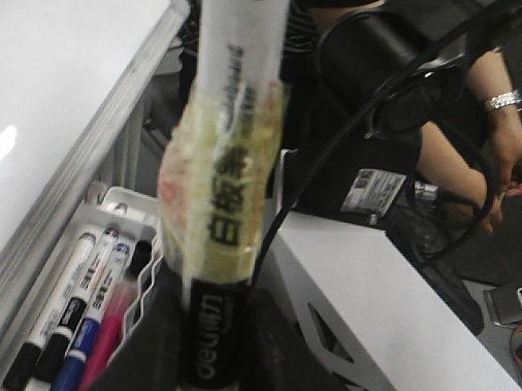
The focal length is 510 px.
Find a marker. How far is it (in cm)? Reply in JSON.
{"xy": [20, 372], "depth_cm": 36.5}
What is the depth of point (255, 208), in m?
0.10
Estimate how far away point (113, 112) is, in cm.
33.1
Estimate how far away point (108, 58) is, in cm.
35.8
